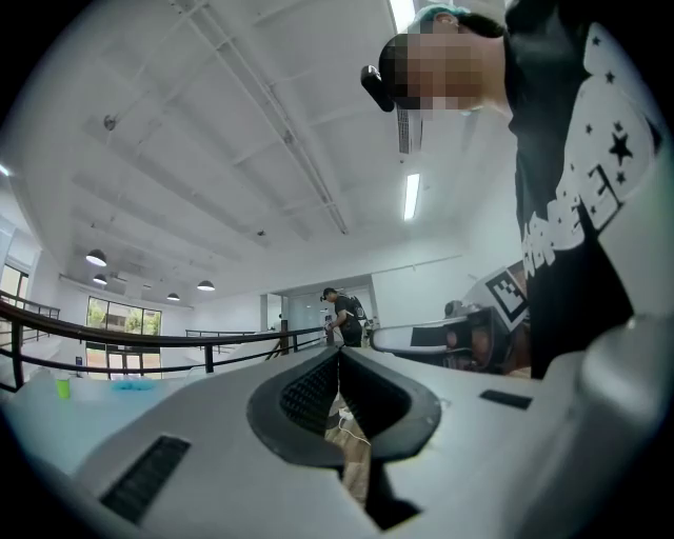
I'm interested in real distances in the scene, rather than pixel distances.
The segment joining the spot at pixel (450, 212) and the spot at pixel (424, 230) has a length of 0.90 metres.
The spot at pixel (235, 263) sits 5.65 metres from the camera.
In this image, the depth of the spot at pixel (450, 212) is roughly 3.71 metres.
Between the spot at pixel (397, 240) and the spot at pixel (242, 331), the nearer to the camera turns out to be the spot at pixel (397, 240).
